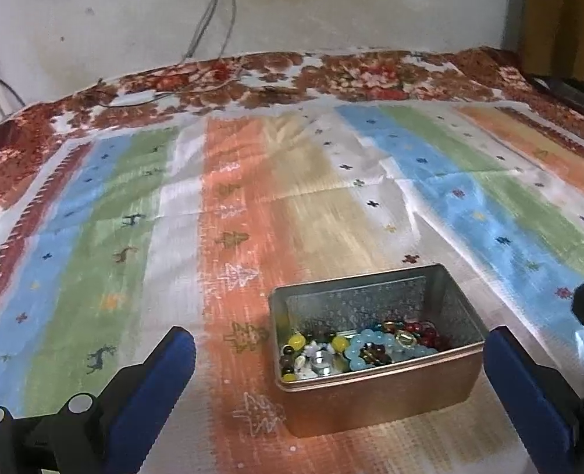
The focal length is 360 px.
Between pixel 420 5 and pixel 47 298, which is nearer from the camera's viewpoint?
pixel 47 298

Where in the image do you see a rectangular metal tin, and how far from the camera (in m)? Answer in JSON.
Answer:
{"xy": [391, 384], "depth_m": 0.202}

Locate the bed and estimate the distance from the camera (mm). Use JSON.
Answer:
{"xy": [42, 198], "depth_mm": 561}

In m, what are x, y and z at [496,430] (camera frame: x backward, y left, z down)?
(-0.205, -0.146, 0.146)

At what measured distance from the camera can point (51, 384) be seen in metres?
0.256

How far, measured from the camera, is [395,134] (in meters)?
0.691

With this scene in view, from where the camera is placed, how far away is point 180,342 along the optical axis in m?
0.104

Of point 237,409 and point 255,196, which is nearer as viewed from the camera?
point 237,409

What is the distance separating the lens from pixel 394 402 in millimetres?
215

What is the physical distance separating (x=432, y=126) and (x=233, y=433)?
0.741 meters

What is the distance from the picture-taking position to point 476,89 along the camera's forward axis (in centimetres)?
100.1

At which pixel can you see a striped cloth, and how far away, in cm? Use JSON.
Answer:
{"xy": [333, 175], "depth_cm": 55.2}

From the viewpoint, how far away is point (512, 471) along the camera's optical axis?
0.571 feet

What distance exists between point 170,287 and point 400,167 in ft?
1.319

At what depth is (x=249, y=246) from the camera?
42.4 cm

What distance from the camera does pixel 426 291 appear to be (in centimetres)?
28.1

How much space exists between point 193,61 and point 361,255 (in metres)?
0.999

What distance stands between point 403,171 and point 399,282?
12.88 inches

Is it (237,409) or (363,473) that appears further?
(237,409)

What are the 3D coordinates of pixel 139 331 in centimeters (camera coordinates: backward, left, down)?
(-31.2, 14.8, 9.0)
